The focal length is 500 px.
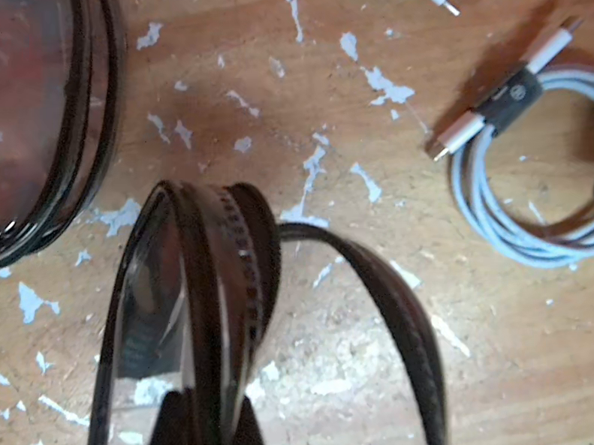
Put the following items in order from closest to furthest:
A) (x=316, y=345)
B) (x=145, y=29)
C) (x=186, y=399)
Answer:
(x=186, y=399)
(x=145, y=29)
(x=316, y=345)

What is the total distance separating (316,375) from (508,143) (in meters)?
0.104

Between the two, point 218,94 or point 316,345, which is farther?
point 316,345

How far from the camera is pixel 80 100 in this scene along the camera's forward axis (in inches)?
5.45

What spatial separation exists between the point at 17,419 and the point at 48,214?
0.083 m

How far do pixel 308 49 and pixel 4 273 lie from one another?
0.133m

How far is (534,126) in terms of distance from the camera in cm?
19.6

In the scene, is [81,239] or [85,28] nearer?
[85,28]

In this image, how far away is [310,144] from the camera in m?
0.182

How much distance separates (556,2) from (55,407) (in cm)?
22.6

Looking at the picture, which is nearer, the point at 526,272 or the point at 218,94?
the point at 218,94

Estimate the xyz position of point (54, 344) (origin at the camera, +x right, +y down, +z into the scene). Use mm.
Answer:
(-88, 41, 180)

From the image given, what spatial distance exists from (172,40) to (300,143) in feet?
0.187

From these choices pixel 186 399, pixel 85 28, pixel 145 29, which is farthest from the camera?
pixel 145 29

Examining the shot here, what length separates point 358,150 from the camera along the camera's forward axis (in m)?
0.186

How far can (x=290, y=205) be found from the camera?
185mm

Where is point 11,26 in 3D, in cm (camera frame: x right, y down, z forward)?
(-9.9, -6.3, 15.5)

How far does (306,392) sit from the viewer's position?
195 millimetres

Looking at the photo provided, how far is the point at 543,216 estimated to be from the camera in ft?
0.665

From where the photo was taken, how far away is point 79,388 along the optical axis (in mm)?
183

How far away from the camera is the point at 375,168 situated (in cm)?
18.8

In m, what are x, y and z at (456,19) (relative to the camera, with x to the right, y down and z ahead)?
(0.057, -0.069, 0.184)

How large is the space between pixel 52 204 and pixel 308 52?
3.88 inches
